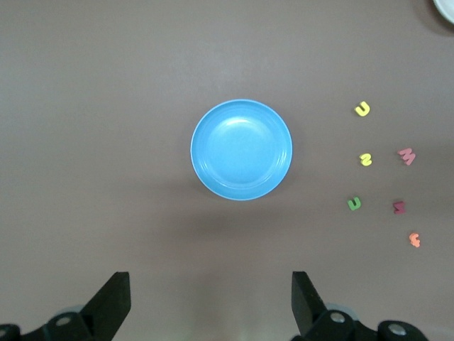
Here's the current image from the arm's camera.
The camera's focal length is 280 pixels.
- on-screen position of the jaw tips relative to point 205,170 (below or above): Below.
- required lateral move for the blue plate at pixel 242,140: Right.
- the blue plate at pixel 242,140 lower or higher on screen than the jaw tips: Higher.
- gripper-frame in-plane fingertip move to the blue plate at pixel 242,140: Right 0.036 metres, up 0.094 metres.
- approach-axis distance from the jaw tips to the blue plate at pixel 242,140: 0.396 metres.
